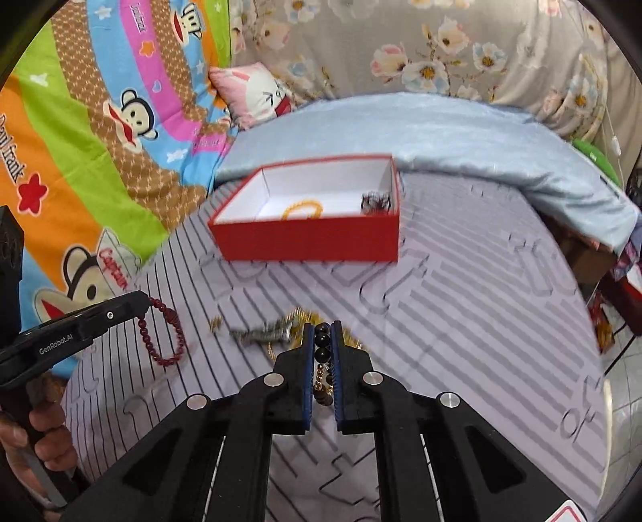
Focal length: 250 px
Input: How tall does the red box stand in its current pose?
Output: I'd say 0.064 meters.
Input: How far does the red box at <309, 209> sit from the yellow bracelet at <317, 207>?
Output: Estimated: 0.014 meters.
